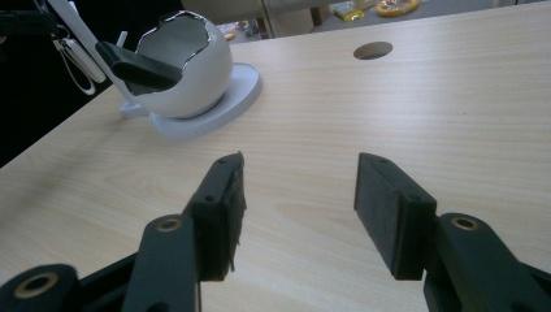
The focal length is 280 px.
Point to the white egg-shaped bowl, then give the depth in centimeters.
Answer: (195,72), 30.3 cm
